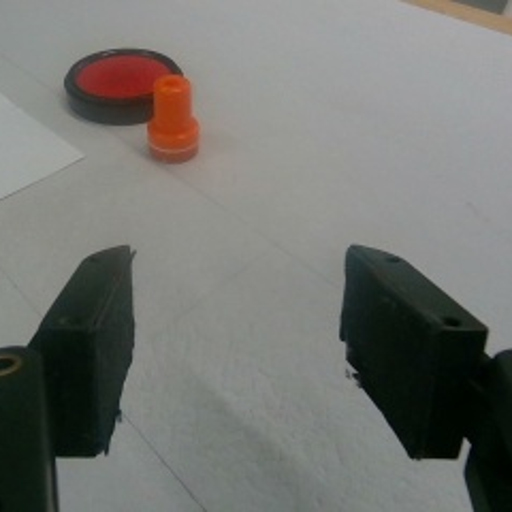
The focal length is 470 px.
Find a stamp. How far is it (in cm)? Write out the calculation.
Pixel: (173, 120)
Endpoints: (173, 75), (173, 163)
Size in the image = 163 − 75 = 88 px
Actual size ≈ 4.1 cm
Distance from the camera = focal length × actual size ÷ size in the image = 470 × 4.1 ÷ 88 = 21.9 cm
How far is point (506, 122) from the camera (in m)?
0.264
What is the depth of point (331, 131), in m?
0.255
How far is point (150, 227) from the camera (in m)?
0.203
